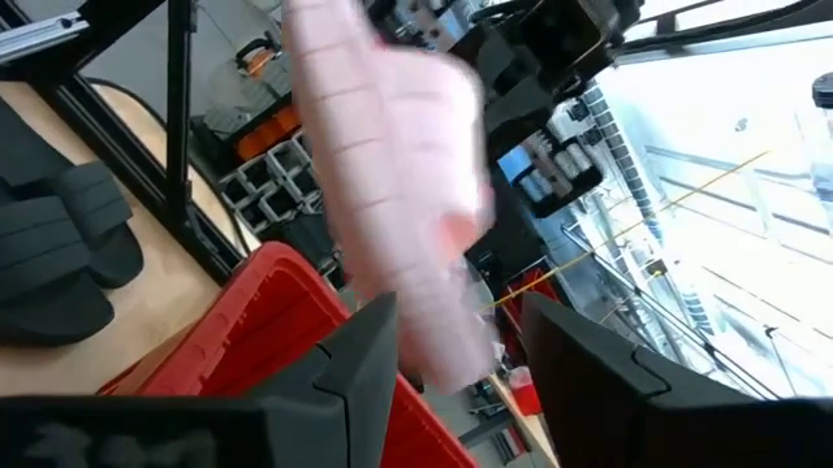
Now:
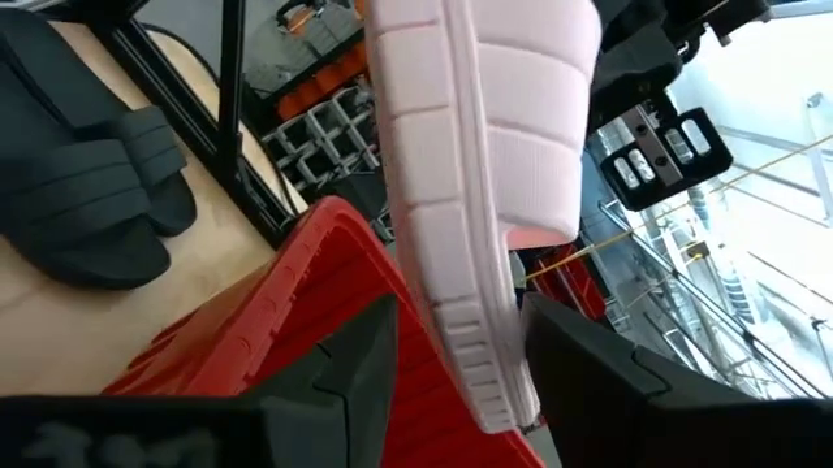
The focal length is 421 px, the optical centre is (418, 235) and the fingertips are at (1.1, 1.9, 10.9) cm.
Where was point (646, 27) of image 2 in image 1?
[526, 79]
